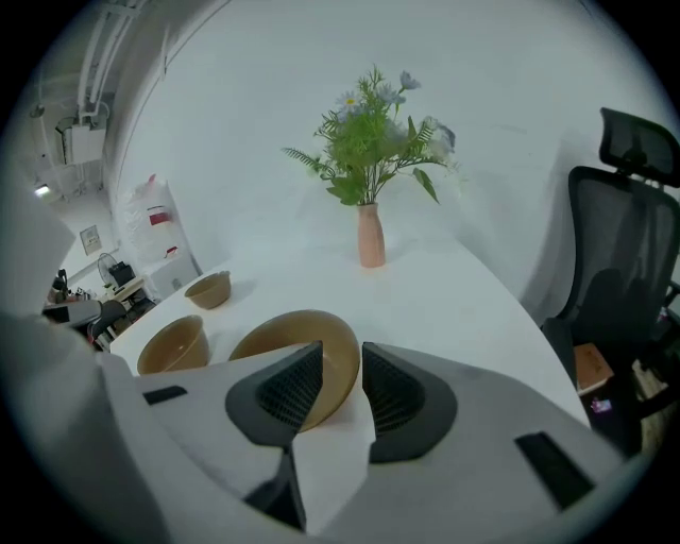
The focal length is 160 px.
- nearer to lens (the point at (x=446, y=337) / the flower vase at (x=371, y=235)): point at (x=446, y=337)
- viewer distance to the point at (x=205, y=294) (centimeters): 26.7
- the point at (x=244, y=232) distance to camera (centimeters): 59.2
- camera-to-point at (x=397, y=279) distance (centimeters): 28.4
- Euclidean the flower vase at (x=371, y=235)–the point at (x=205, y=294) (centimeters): 36.1
